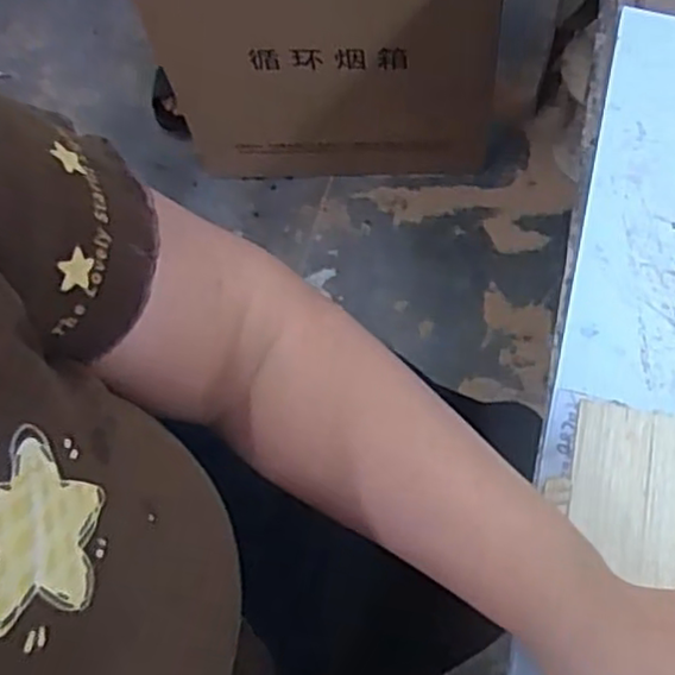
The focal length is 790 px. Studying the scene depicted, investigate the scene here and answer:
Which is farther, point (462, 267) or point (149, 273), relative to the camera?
point (462, 267)

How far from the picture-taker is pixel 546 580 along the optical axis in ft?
1.052

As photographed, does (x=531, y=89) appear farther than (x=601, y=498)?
Yes

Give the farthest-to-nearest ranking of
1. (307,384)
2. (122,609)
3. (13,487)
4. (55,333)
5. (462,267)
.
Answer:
(462,267) → (307,384) → (55,333) → (122,609) → (13,487)

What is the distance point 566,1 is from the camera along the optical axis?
1.071 meters

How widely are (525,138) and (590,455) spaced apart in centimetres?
100.3

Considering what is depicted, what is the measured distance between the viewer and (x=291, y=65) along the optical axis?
3.519ft

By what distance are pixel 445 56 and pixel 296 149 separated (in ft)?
0.948

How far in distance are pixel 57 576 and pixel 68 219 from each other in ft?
0.339

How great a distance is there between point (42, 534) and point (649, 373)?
0.332 meters

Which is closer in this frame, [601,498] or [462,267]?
[601,498]

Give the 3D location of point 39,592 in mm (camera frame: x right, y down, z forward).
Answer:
(-71, 61, 212)

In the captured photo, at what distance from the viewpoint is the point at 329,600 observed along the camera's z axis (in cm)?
49.0

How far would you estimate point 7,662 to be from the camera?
0.204m

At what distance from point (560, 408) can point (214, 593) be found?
0.231 metres

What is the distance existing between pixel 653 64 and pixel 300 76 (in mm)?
663

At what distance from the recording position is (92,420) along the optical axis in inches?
9.71

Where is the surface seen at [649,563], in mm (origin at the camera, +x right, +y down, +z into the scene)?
(150, 108, 374)

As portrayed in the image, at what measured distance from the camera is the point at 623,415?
39.9 centimetres

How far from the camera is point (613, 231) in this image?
18.40 inches

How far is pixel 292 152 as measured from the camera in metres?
1.236

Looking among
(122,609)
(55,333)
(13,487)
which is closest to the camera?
(13,487)

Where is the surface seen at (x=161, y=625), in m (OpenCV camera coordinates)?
(-0.049, 0.082, 0.247)
